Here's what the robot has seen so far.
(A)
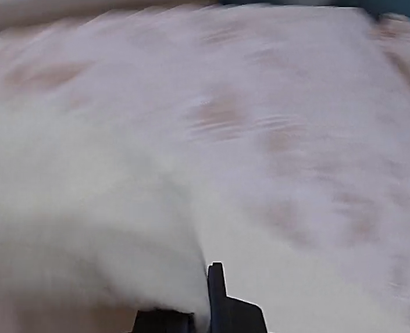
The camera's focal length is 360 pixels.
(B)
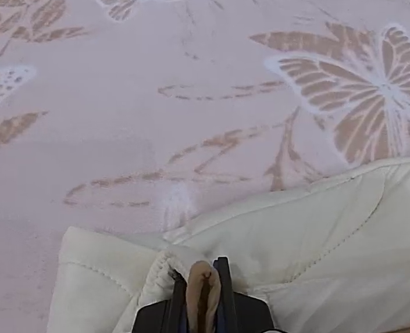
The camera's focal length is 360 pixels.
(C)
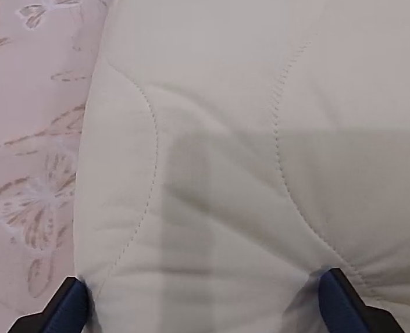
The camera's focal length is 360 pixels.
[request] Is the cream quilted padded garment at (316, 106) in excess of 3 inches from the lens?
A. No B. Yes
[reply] B. Yes
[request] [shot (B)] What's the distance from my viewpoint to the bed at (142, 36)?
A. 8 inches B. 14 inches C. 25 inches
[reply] A. 8 inches
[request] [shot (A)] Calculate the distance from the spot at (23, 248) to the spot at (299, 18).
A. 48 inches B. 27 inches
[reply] B. 27 inches
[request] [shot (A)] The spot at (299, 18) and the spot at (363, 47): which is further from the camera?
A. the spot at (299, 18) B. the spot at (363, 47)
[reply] B. the spot at (363, 47)
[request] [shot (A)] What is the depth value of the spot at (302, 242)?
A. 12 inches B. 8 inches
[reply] A. 12 inches
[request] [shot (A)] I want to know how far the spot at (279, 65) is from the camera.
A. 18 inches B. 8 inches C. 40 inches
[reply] A. 18 inches
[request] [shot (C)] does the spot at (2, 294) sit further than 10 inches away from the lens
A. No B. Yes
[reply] A. No
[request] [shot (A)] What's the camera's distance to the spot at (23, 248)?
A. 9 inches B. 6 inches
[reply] B. 6 inches
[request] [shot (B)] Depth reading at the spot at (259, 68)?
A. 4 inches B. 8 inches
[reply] B. 8 inches
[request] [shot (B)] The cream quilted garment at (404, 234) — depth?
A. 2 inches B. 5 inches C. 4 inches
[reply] B. 5 inches
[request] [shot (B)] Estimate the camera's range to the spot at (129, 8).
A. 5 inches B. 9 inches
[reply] B. 9 inches
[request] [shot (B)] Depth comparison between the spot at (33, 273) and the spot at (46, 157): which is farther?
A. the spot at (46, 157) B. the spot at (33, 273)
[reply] A. the spot at (46, 157)
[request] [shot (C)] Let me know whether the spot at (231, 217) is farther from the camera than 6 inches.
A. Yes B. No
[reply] B. No
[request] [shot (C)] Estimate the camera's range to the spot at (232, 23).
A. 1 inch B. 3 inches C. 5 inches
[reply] C. 5 inches
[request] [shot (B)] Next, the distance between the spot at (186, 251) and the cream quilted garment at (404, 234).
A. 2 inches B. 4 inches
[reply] B. 4 inches
